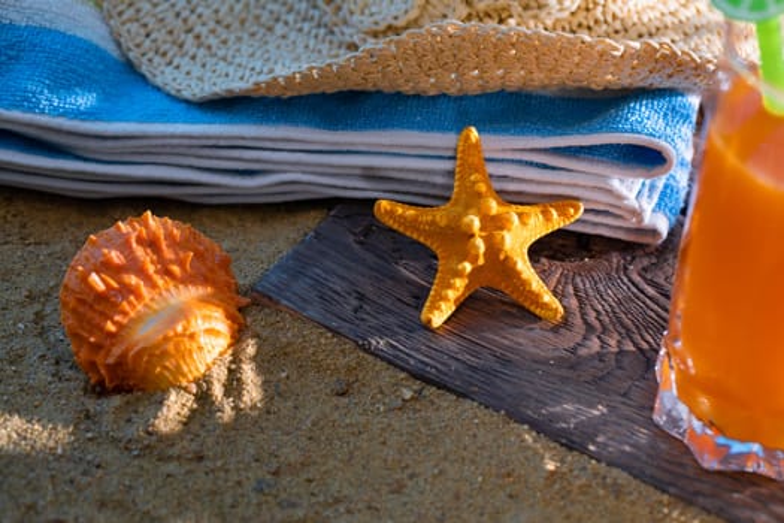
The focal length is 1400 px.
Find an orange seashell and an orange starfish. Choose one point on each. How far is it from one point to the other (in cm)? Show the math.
Orange seashell: pixel (150, 304), depth: about 52.7 cm
Orange starfish: pixel (480, 238), depth: about 54.5 cm
Gap across the image: about 12.8 cm
Depth gap = 54.5 - 52.7 = 1.8 cm
Straight-line distance = sqrt(gap across the image^2 + depth gap^2) = sqrt(12.8^2 + 1.8^2) = 12.9 cm
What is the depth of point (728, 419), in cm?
49.6
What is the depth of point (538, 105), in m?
0.59
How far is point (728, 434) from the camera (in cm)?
49.7
